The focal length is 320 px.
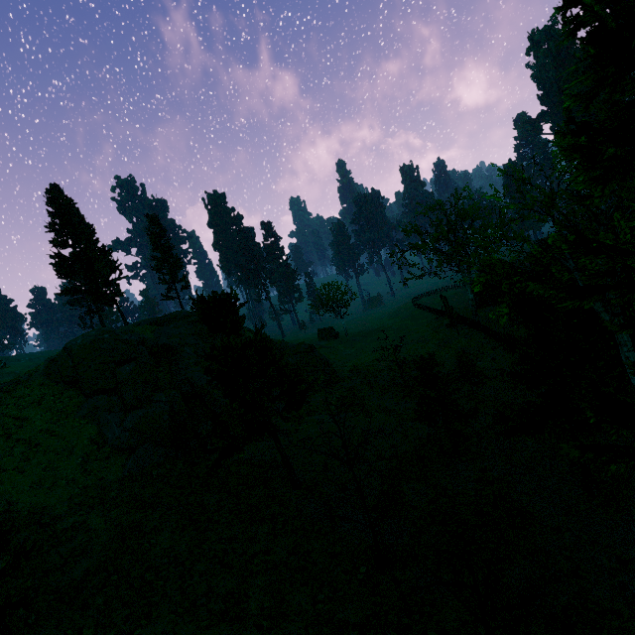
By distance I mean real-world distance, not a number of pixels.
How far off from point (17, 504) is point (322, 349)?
3516cm

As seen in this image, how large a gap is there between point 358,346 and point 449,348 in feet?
47.4

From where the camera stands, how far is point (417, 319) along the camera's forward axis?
55.9 metres

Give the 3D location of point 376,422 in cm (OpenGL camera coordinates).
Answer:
(451, -799, -2425)

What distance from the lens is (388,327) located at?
55938 millimetres

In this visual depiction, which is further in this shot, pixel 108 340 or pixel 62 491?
pixel 108 340

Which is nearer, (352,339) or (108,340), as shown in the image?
(108,340)

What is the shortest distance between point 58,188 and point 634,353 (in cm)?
4663

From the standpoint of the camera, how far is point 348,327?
7350 centimetres

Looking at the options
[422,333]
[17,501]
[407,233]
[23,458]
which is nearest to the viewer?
[17,501]

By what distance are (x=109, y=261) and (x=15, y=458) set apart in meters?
27.7

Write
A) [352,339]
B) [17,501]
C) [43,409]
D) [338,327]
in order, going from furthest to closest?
[338,327], [352,339], [43,409], [17,501]

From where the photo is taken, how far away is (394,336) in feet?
158

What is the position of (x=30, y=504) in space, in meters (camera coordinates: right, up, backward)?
(-17.51, -11.40, -19.36)

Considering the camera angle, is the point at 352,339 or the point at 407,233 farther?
the point at 352,339

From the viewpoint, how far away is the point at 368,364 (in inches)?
1483

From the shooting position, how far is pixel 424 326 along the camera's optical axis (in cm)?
4806

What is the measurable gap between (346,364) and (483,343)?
52.3ft

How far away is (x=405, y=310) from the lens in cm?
6844

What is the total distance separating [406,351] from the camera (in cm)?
3947

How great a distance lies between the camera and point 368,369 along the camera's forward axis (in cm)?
3581

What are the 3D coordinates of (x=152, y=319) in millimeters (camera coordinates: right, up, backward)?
(-20178, -303, -38781)

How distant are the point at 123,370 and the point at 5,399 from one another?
9.05 metres
